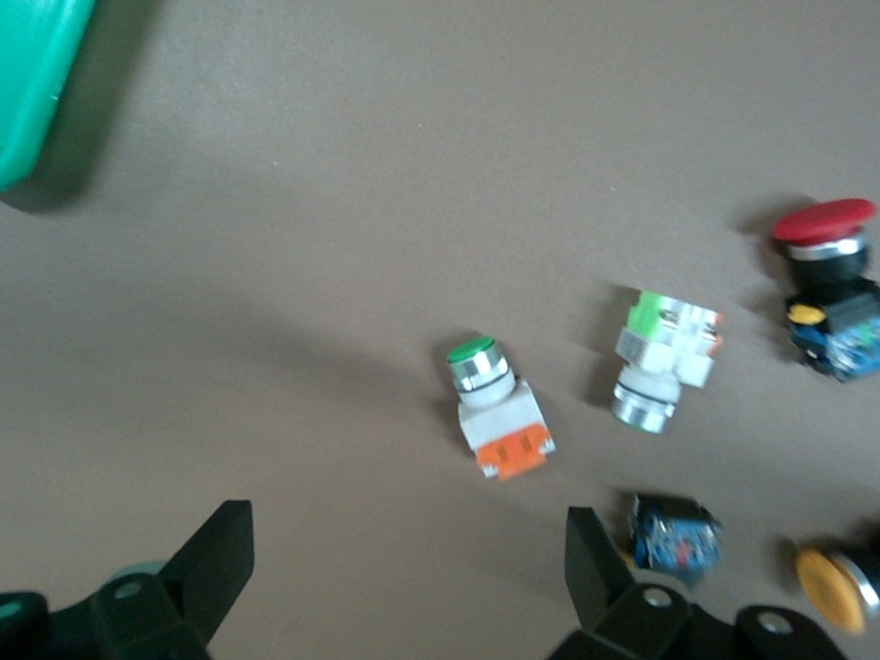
### Estimate the vertical offset, in the gripper's own frame, from the end-effector axis to the green tray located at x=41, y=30. I need it in inches. Roughly is fine. Write numbers in words.
Up seven inches

### how far left-right is the green tray relative to the hand
I need it in inches. Roughly is fine. Write numbers in words.
Left six inches

